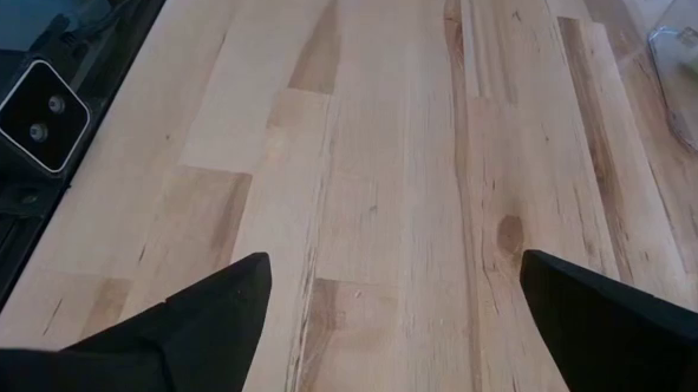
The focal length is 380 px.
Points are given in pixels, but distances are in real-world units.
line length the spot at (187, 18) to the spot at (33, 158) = 5.9 inches.
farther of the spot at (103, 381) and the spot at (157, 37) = The spot at (157, 37).
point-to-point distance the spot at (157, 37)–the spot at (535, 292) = 11.2 inches.
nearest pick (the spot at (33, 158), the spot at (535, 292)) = The spot at (535, 292).
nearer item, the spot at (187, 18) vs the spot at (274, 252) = The spot at (274, 252).
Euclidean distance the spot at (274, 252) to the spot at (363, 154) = 3.2 inches.
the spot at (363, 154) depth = 9.4 inches.
